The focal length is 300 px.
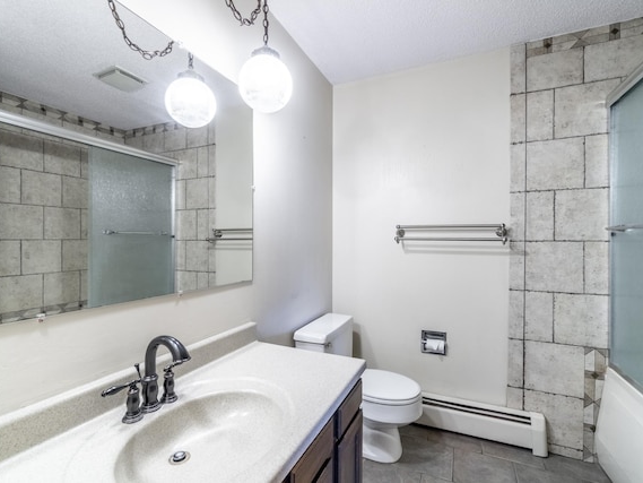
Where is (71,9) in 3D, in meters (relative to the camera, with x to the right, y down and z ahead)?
(-0.66, -0.61, 0.79)

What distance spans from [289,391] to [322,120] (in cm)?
183

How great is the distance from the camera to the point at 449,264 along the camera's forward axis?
206 cm

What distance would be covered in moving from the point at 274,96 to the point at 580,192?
1801mm

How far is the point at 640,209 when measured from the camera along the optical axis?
150cm

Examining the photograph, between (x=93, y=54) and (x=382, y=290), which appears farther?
(x=382, y=290)

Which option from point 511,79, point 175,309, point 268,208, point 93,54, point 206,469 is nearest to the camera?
point 206,469

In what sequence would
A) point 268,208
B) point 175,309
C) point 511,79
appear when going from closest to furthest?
point 175,309 < point 268,208 < point 511,79

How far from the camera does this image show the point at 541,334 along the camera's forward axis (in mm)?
1843

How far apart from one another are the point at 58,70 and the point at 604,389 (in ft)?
8.99

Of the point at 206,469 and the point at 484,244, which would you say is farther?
the point at 484,244

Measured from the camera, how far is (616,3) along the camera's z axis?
1.56 metres

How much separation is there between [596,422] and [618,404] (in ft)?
0.92

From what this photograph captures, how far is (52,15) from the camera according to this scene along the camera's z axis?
0.76m

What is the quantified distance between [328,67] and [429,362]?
2.15 m

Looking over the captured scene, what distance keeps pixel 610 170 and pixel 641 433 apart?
1312 millimetres

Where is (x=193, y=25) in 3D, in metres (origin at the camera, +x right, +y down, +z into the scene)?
(-0.48, -0.81, 1.13)

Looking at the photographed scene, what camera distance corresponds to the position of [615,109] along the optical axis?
5.53ft

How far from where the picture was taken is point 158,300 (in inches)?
39.8

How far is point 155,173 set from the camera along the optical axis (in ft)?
3.29

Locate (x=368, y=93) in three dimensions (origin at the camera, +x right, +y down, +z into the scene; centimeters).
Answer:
(35, -109, 226)

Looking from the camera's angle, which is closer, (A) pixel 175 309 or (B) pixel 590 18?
(A) pixel 175 309

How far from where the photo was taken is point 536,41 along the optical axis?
1.85 meters
